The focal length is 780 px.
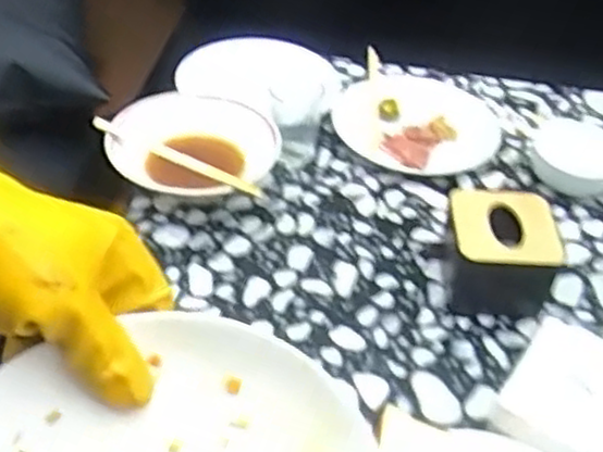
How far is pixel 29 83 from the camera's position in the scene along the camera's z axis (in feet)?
4.85

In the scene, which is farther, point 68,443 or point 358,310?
point 358,310

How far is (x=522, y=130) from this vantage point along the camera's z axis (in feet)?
3.52

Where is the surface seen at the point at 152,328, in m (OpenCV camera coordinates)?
(-0.069, 0.048, 0.368)

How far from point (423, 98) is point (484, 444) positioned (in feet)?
1.95

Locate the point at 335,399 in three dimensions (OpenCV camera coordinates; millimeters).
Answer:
(17, 84, 380)

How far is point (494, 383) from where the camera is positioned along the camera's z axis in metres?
0.75

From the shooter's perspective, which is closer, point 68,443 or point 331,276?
point 68,443

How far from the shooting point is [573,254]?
2.935 feet

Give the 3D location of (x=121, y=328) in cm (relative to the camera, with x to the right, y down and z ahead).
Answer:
(-8.0, 4.6, 35.5)

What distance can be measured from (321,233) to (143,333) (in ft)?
1.78

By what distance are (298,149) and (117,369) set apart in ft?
2.31

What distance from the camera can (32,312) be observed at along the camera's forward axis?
321 millimetres

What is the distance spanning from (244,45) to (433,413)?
71.3 cm

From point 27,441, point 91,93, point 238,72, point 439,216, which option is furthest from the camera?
point 91,93

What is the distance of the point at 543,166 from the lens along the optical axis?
38.87 inches

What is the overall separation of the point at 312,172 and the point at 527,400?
1.380 feet

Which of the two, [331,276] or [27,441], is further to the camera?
[331,276]

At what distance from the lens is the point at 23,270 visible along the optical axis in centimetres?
31.5

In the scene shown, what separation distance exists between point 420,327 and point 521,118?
1.474 ft

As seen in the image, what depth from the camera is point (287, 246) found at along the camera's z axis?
2.889 feet

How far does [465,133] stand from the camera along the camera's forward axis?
107.4 cm

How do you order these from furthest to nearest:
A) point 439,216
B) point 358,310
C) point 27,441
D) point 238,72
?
point 238,72 > point 439,216 > point 358,310 > point 27,441
